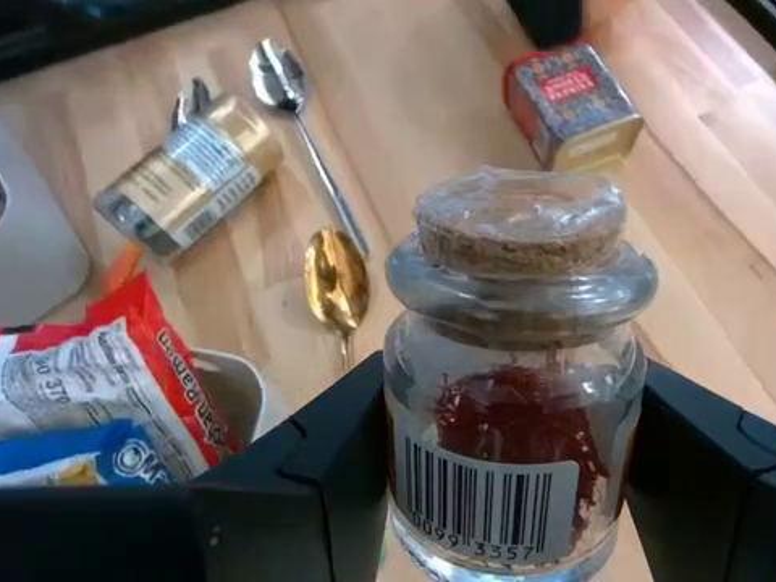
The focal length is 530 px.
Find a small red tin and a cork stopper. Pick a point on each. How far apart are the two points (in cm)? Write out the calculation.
Small red tin: at (569, 105), depth ≈ 34.8 cm
Cork stopper: at (524, 246), depth ≈ 6.0 cm
Difference across the image ≈ 13.3 cm
Depth difference = 34.8 − 6.0 = 28.8 cm
Total distance = √(difference across the image² + depth difference²) = √(13.3² + 28.8²) = 31.7 cm
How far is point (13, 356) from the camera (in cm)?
22.1
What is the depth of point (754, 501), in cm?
6.3
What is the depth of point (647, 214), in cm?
36.6
